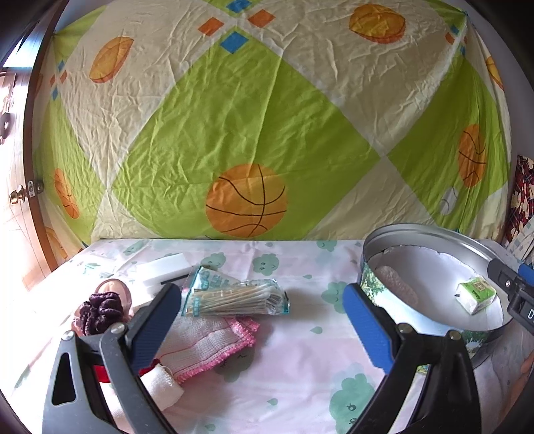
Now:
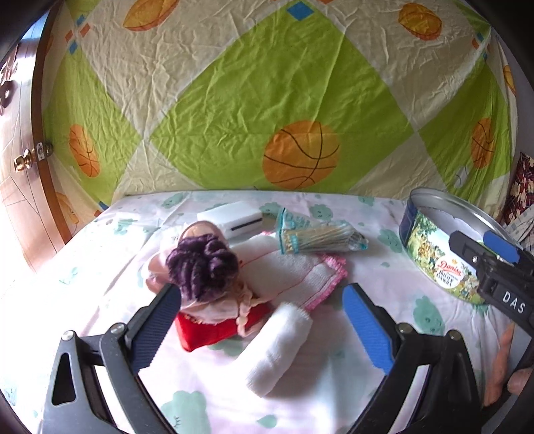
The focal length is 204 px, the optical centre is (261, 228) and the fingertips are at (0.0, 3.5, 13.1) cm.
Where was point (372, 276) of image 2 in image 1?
[289, 346]
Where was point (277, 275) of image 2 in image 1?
[168, 337]
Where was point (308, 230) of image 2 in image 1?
[219, 291]
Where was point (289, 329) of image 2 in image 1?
[149, 389]
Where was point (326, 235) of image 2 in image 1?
[234, 298]
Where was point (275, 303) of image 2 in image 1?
[155, 363]
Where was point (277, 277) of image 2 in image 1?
[167, 339]
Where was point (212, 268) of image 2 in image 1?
[96, 324]
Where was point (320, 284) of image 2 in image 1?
[209, 353]
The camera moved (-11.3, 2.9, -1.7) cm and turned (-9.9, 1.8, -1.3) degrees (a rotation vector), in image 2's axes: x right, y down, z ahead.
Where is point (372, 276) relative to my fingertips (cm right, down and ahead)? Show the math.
In image 1: (289, 346)
Lens distortion: too large to triangulate
Estimated depth ≈ 21.5 cm
Right of the camera ≈ 13.5 cm
Down from the camera ≈ 5.9 cm
From the fingertips = (right, down, depth) - fingertips = (13.5, 5.9, 21.5) - (0.0, 3.5, 13.1) = (13.5, 2.4, 8.4) cm
If I closed now, would that point be between the fingertips? no
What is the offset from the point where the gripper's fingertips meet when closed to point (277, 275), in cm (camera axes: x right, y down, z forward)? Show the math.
In image 1: (168, 337)
Lens distortion: too large to triangulate
Estimated depth ≈ 19.6 cm
Right of the camera ≈ 1.6 cm
Down from the camera ≈ 4.7 cm
From the fingertips = (right, down, depth) - fingertips = (1.6, 4.7, 19.6) - (0.0, 3.5, 13.1) = (1.6, 1.2, 6.5) cm
If I closed now, would that point be between the fingertips? no
